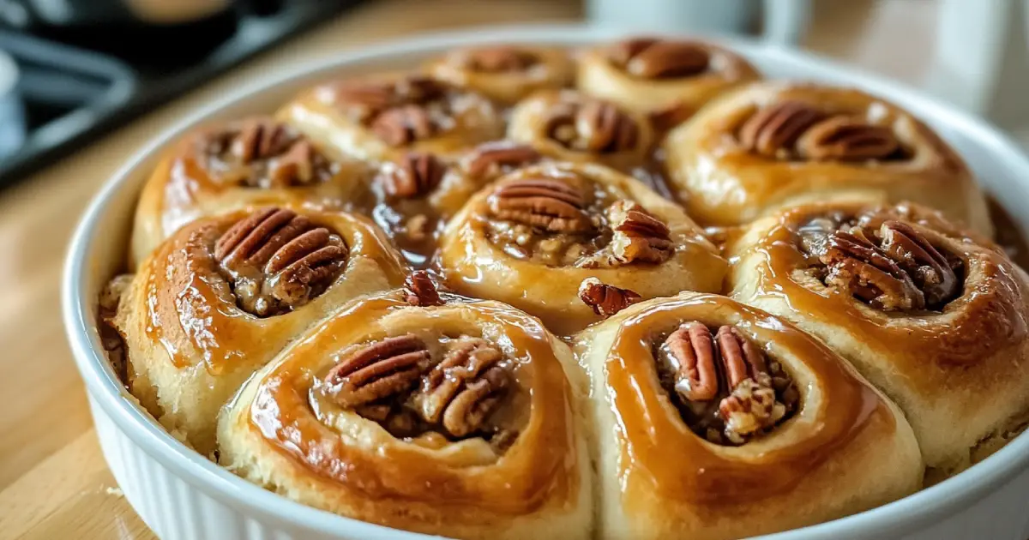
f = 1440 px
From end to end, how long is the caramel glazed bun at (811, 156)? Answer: 8.0 cm
